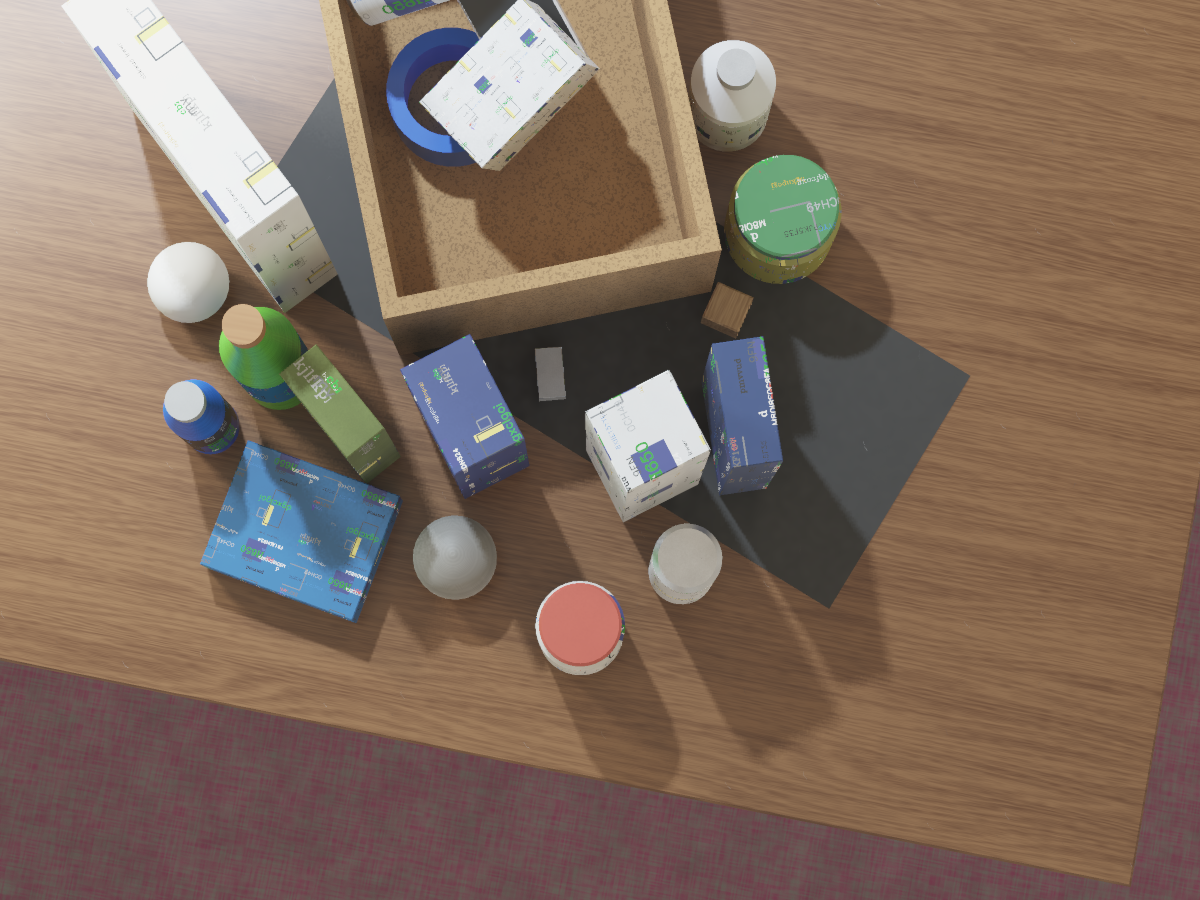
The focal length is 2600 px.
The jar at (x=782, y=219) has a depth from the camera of 7 ft.
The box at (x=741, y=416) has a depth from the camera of 6 ft.
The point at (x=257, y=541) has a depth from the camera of 7 ft.
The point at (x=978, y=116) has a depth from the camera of 7 ft.
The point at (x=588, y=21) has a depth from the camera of 7 ft.
